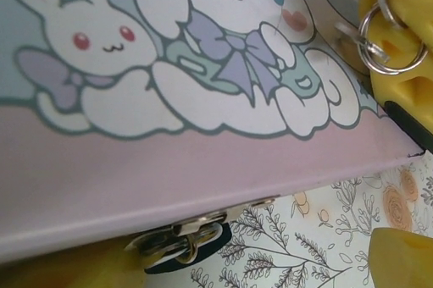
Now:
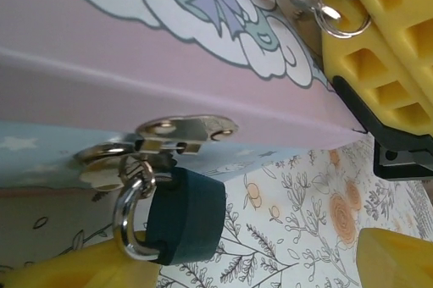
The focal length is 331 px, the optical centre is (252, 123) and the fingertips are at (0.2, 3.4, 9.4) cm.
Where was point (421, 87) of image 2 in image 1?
out of view
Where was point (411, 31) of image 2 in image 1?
out of view
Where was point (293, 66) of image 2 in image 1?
[338, 104]
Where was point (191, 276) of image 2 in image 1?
out of view
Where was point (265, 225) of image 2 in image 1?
[315, 232]
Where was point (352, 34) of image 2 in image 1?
[404, 70]
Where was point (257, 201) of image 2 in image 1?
[304, 207]
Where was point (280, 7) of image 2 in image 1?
[320, 32]
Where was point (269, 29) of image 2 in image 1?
[309, 67]
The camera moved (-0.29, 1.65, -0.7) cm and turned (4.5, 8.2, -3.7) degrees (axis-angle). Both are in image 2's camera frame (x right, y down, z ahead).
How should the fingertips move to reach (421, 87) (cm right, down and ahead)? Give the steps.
Match in image 1: out of view, so can't triangulate
Depth ~ 9.0 cm
Right of the camera = (x - centre x) * depth / focal length = (421 - 252) * 9.0 / 331 = 4.6 cm
Down from the camera = (y - centre y) * depth / focal length = (87 - 123) * 9.0 / 331 = -1.0 cm
From the fingertips = (right, down, depth) - fingertips = (4.6, -1.0, 9.0) - (0.2, 3.4, 9.4) = (4.4, -4.4, -0.4) cm
Is that point where the fingertips would close? no
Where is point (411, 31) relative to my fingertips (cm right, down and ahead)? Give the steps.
Match in image 1: out of view, so can't triangulate
Depth ~ 8.2 cm
Right of the camera = (x - centre x) * depth / focal length = (411 - 252) * 8.2 / 331 = 3.9 cm
Down from the camera = (y - centre y) * depth / focal length = (31 - 123) * 8.2 / 331 = -2.3 cm
From the fingertips = (right, down, depth) - fingertips = (3.9, -2.3, 8.2) - (0.2, 3.4, 9.4) = (3.7, -5.7, -1.2) cm
Is that point where the fingertips would close? no
